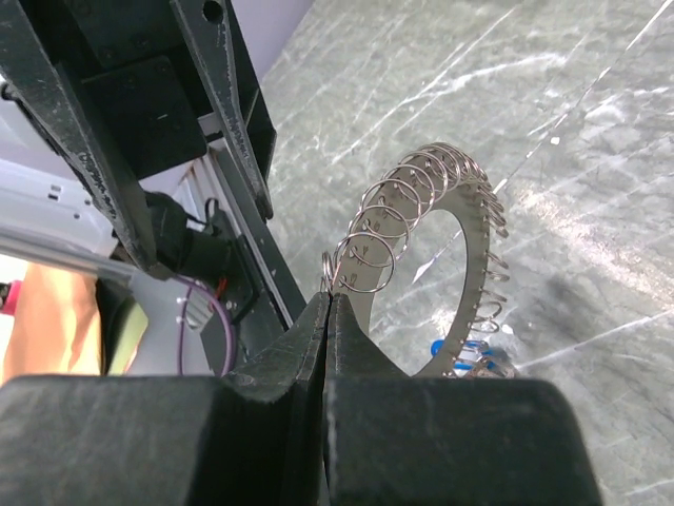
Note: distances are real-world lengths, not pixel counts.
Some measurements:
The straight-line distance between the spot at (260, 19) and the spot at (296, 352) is 713 mm.
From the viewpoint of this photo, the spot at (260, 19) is 668 mm away.
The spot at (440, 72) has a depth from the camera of 407 mm.
